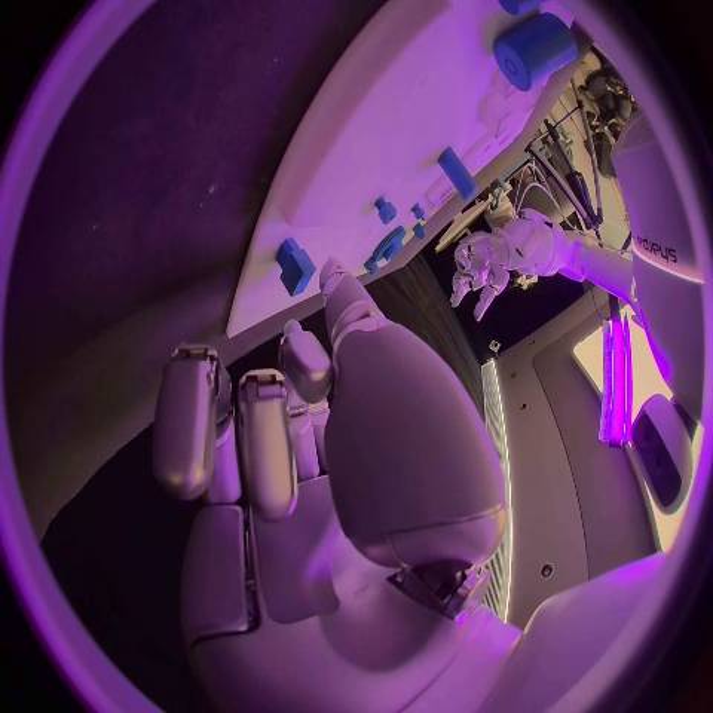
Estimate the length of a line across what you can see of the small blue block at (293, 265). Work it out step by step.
Physical size ≈ 2.3 cm
Opposite edges: (280, 279), (307, 252)
Size in pixels = √((307 − 280)² + (279 − 252)²) = 38 px
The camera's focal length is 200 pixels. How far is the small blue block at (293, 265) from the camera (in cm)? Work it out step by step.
Depth = focal length × physical size ÷ size in pixels = 200 × 2.3 ÷ 38 = 12.1 cm
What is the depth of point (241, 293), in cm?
12.9
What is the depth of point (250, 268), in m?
0.114
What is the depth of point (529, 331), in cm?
238.1
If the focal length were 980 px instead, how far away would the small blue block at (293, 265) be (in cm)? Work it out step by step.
Depth = focal length × physical size ÷ size in pixels = 980 × 2.3 ÷ 38 = 59.3 cm
